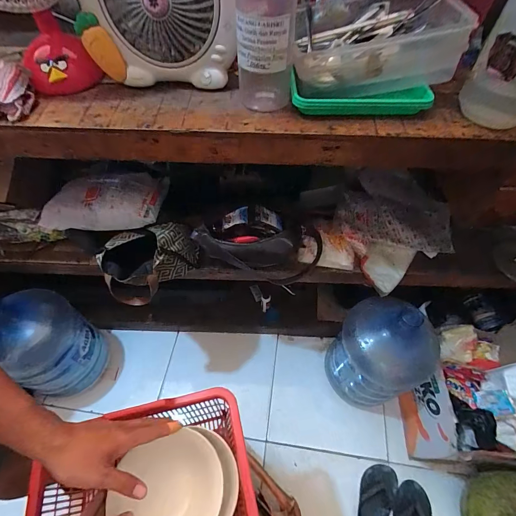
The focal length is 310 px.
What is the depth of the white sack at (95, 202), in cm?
81.8
